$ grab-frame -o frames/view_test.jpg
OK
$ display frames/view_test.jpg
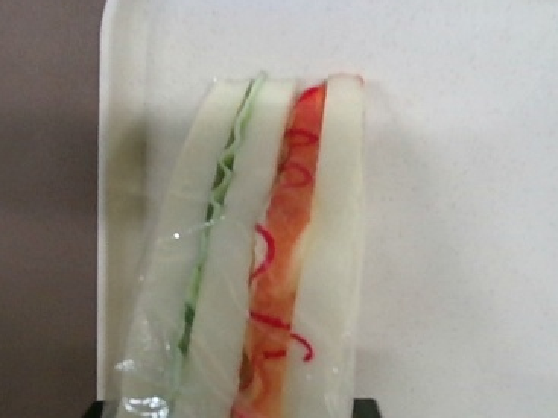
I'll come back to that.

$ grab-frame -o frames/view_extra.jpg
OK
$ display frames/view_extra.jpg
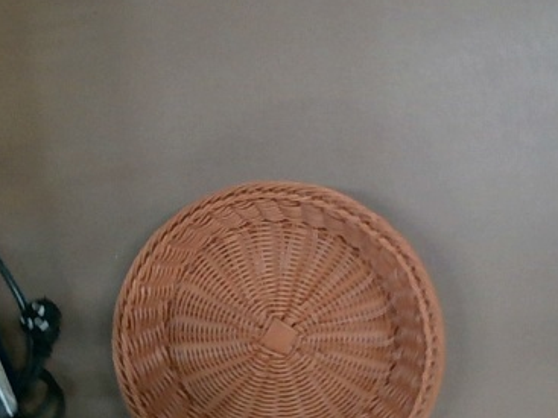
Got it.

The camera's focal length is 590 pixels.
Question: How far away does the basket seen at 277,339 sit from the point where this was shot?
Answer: Approximately 0.554m.

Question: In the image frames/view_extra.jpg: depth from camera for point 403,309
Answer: Around 0.524m.

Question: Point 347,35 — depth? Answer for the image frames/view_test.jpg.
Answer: About 0.183m.

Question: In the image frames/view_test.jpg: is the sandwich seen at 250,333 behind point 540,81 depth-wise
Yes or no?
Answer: No

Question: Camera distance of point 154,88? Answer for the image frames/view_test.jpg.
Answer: It's roughly 0.194m from the lens.

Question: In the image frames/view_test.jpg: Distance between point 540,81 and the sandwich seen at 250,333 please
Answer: Roughly 0.116m.

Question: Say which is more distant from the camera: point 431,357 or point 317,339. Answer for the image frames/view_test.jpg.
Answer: Point 431,357, I'd say.

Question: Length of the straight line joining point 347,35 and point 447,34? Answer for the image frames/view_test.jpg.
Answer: Just about 0.030m.

